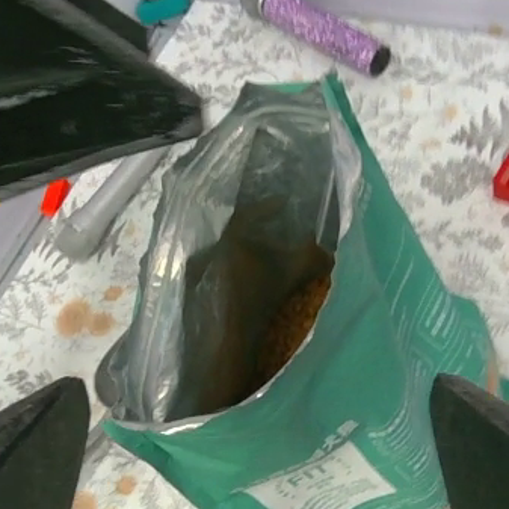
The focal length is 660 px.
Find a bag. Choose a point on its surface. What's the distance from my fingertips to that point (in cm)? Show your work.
Where the fingertips would meet: pixel (257, 391), depth ≈ 14.9 cm
Bag: pixel (296, 455), depth ≈ 26.3 cm
Forward = object depth − fingertip depth = 26.3 − 14.9 = 11.4 cm
Right of the fingertips ≈ 1.5 cm
Down from the fingertips ≈ 4.0 cm
Straight-line distance = √(forward² + right² + down²) = √(11.4² + 1.5² + 4.0²) = 12.2 cm
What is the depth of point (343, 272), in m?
0.218
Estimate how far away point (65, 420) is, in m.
0.133
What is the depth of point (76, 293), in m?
0.767
